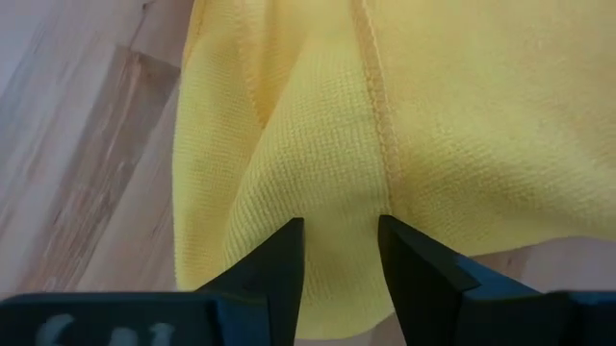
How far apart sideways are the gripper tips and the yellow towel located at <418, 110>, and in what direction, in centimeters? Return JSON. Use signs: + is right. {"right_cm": 3}
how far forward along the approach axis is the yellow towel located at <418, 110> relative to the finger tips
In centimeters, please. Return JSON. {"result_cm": 1}
